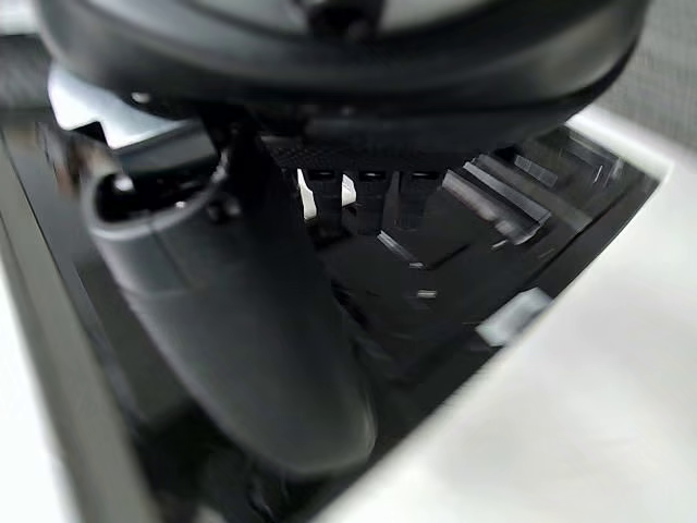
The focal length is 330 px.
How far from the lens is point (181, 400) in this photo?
0.461 ft

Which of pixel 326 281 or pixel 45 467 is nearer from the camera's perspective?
pixel 326 281

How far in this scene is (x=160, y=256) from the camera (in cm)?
4.7

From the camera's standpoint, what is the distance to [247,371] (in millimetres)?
60

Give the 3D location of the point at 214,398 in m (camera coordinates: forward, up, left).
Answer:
(0.064, -0.026, 0.027)

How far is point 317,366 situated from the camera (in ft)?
0.215

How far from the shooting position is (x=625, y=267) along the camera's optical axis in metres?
0.245

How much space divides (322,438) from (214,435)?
0.079 meters

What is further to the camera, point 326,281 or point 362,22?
point 326,281

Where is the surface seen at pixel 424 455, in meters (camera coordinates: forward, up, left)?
(0.140, -0.080, -0.029)

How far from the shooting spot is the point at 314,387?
0.067 metres

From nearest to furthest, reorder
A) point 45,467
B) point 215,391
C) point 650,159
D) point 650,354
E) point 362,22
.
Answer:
point 362,22 < point 215,391 < point 45,467 < point 650,354 < point 650,159

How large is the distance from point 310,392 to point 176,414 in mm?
102

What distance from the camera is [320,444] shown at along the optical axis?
0.075m

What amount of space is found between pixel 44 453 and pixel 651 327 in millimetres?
320

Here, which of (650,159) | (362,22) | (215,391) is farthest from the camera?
(650,159)

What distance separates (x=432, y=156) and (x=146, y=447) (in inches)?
5.98

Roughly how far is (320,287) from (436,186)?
0.190ft

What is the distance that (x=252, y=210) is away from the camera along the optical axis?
51 mm

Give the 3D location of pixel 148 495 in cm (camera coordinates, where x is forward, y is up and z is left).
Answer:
(12.2, -8.5, 7.7)

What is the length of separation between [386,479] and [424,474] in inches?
0.63

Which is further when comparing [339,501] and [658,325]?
[658,325]

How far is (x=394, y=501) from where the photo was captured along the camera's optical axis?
12.7 cm
